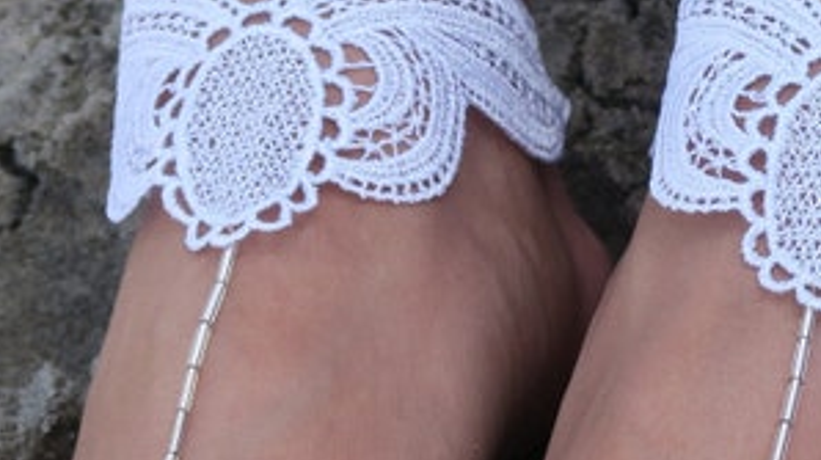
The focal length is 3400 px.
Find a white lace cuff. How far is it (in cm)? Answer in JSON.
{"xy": [323, 86], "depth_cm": 53.7}
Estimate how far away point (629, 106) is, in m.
0.62
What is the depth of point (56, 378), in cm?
57.9
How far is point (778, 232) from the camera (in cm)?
51.6
